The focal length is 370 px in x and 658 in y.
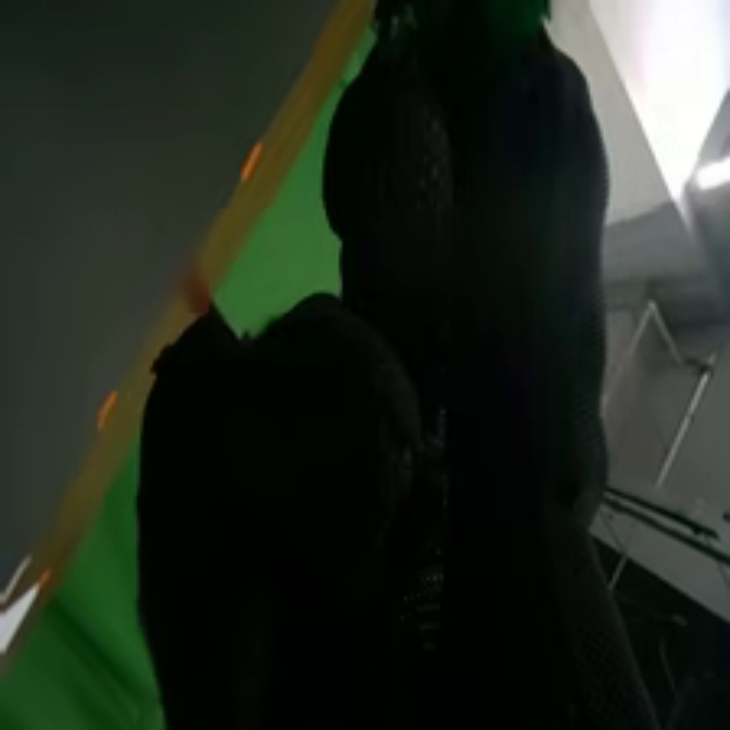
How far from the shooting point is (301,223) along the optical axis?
128.3 centimetres

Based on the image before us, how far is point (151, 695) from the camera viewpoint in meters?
1.311

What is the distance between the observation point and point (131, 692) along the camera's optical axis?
4.238ft

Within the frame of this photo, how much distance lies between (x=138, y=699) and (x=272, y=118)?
148.3 centimetres

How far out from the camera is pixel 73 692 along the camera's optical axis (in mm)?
1239

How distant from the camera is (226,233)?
31.6 centimetres

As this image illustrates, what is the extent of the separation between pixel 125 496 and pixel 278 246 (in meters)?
0.731

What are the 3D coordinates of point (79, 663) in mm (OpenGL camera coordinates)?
(-985, -577, -1245)

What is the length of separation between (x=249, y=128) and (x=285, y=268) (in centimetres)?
103.3

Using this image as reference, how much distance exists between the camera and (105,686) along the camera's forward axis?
1.269 metres

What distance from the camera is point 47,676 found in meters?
1.215

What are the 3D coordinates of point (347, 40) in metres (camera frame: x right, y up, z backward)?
(-0.021, 0.175, -0.355)

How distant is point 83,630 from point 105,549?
0.548 ft

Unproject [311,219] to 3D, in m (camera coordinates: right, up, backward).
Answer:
(-0.201, 0.282, -1.293)

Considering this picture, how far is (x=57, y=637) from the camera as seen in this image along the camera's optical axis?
4.015 ft

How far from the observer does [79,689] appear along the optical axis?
1.245m
